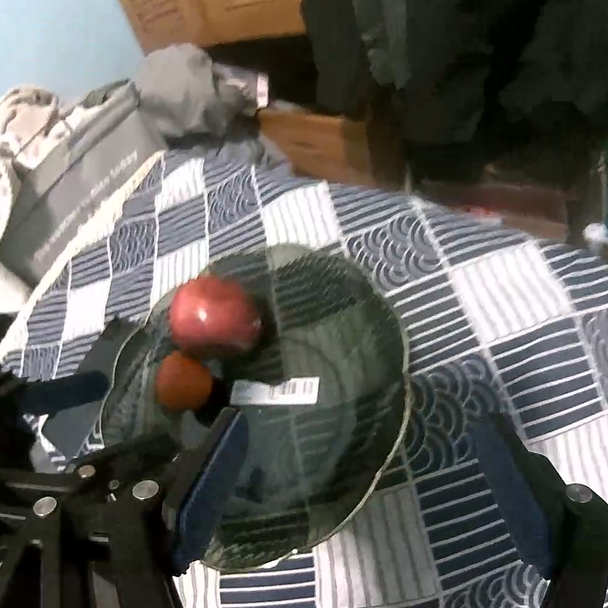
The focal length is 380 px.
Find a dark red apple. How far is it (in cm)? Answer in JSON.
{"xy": [215, 317], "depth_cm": 26.1}
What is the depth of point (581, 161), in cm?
46.6
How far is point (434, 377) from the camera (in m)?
0.247
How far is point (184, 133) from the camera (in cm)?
66.1
